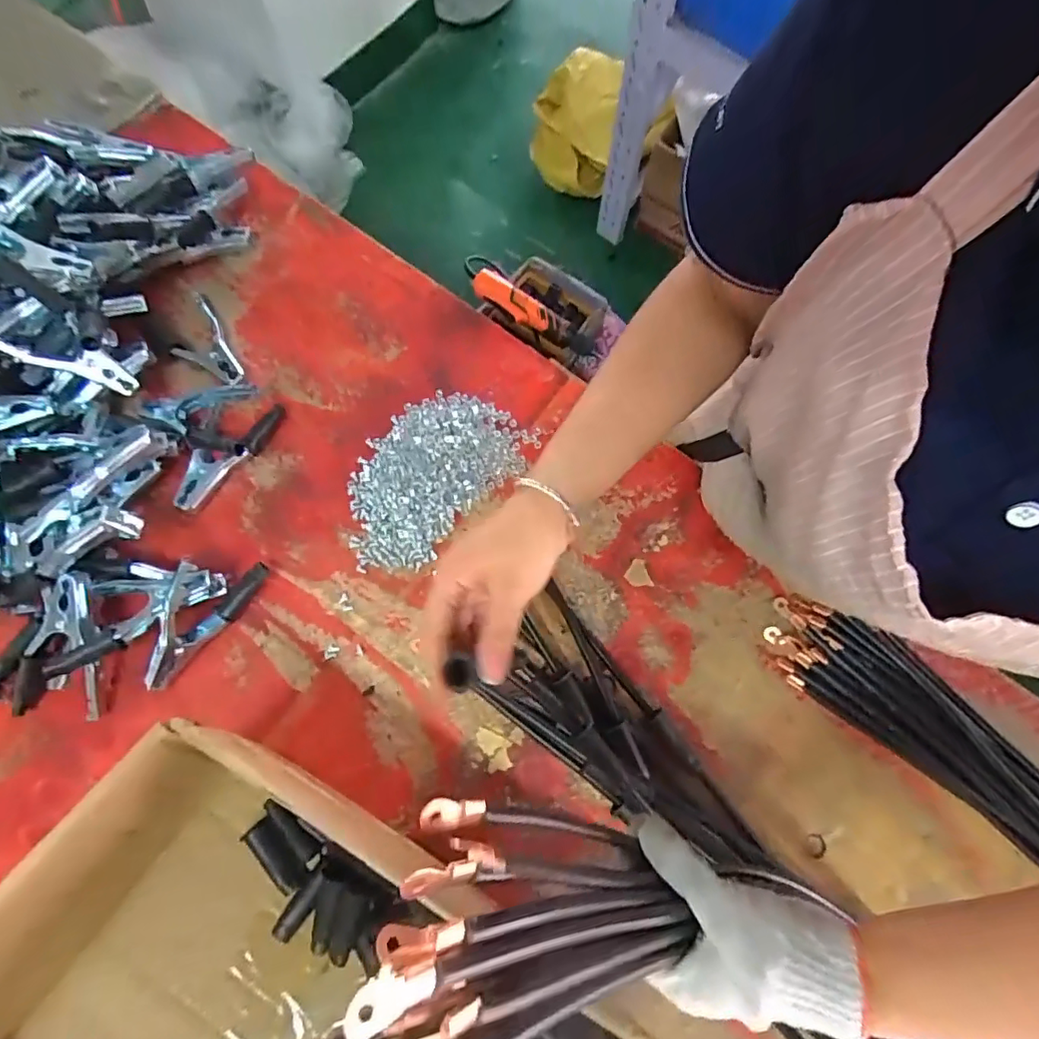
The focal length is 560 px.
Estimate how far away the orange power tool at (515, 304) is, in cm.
94.3
